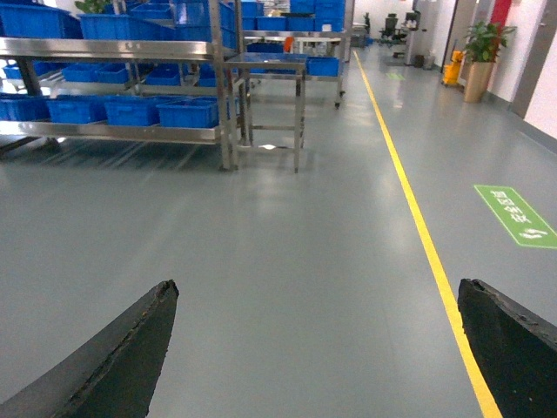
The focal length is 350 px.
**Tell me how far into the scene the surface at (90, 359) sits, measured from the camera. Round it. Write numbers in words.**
Seven centimetres.

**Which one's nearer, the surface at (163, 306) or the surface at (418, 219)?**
The surface at (163, 306).

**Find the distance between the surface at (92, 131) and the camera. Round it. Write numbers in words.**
Two hundred forty-nine centimetres.

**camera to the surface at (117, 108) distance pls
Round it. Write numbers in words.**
Two hundred forty-six centimetres.

